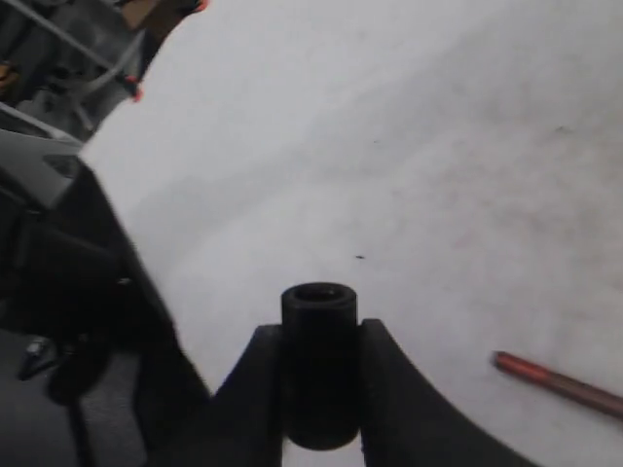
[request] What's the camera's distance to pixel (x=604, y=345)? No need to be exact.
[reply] 21 cm
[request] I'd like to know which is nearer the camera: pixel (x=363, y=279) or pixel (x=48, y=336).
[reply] pixel (x=363, y=279)
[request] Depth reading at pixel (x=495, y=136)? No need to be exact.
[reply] 28 cm
